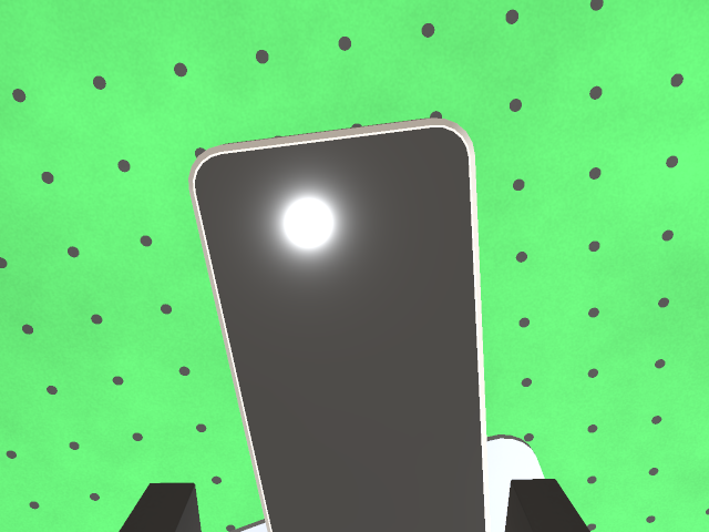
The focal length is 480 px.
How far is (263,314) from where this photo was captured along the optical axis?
0.403ft

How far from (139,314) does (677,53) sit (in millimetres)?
154

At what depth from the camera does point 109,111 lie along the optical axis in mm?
116

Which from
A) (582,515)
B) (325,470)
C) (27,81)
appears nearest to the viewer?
(27,81)

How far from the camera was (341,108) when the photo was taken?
0.385 feet

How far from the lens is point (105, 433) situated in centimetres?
14.5

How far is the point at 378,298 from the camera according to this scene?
0.122 metres

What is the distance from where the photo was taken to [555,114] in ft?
0.390

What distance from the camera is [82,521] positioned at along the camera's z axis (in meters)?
0.155

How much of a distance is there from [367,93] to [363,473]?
0.346 ft

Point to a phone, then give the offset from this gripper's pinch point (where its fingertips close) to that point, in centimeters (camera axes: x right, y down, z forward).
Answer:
(353, 323), offset (0.0, -3.9, 2.3)

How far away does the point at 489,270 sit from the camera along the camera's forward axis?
131 mm

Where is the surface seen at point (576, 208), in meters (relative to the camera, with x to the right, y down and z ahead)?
(0.059, -0.015, 0.126)

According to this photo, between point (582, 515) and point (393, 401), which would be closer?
point (393, 401)

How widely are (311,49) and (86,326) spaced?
9.7 centimetres

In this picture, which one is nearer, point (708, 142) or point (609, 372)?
point (708, 142)

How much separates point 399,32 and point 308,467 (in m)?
0.119

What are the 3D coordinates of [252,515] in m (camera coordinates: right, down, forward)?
(-0.034, 0.082, 0.156)
